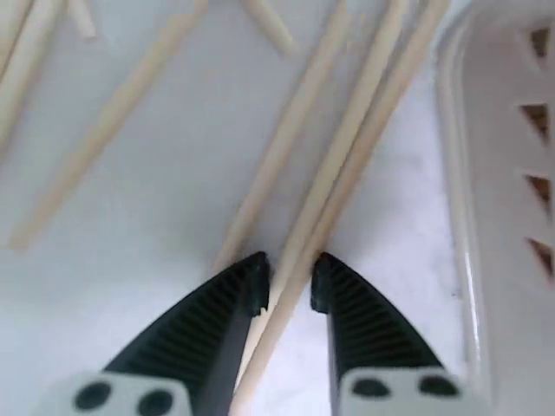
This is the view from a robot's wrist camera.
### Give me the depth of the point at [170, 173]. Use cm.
11.8 cm

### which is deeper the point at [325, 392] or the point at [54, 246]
The point at [325, 392]

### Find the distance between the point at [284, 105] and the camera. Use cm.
11.7 cm

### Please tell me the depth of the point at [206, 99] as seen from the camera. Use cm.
11.4 cm

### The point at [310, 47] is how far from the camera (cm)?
11.3 cm

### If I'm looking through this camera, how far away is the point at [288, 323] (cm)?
13.3 cm

